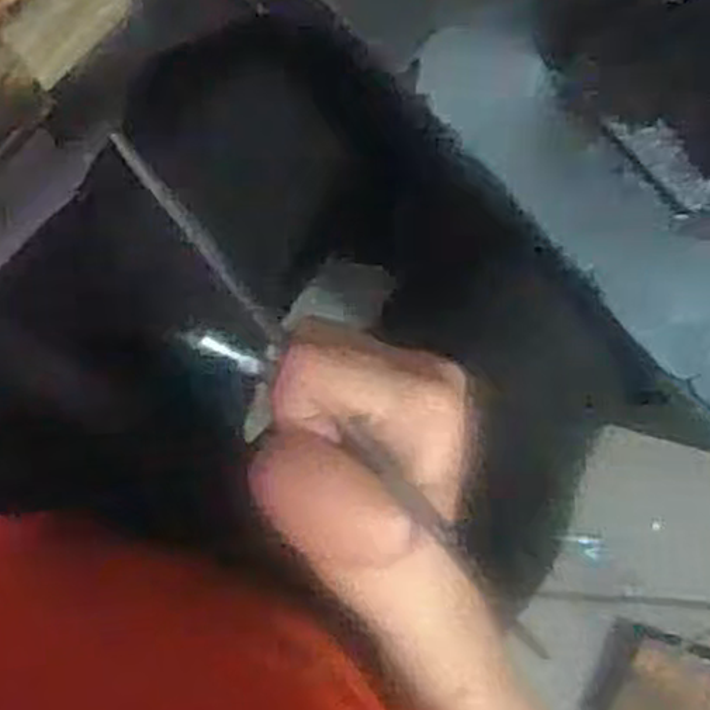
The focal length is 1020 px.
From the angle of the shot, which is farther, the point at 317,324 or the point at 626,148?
the point at 626,148

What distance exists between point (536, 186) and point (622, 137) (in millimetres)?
43

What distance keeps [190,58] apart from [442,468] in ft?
0.926

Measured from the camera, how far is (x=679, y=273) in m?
0.460

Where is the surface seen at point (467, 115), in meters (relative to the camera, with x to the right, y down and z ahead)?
(0.046, -0.099, 0.428)

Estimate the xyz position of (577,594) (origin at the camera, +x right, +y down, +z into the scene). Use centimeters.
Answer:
(23.9, 25.9, 111.8)

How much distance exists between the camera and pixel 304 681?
377mm

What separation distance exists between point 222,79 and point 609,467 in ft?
2.559

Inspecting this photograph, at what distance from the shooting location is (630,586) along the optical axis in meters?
1.122

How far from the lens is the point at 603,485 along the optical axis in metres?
1.170

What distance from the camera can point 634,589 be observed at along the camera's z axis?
1129 millimetres

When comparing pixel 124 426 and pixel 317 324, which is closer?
pixel 317 324

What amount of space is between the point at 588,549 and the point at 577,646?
107 mm

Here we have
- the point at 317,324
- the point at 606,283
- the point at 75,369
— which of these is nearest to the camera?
the point at 317,324

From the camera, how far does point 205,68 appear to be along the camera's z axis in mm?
504

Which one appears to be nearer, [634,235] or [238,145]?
[634,235]

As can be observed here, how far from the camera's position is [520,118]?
0.433 m

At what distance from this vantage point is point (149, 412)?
20.18 inches

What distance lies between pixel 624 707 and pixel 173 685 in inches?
35.25

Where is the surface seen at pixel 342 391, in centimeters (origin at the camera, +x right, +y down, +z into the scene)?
(-0.4, 1.1, 30.8)

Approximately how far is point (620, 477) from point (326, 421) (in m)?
0.903

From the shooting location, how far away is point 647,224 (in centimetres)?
45.3

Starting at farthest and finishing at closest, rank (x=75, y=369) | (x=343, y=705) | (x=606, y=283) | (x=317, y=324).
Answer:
(x=75, y=369), (x=606, y=283), (x=343, y=705), (x=317, y=324)
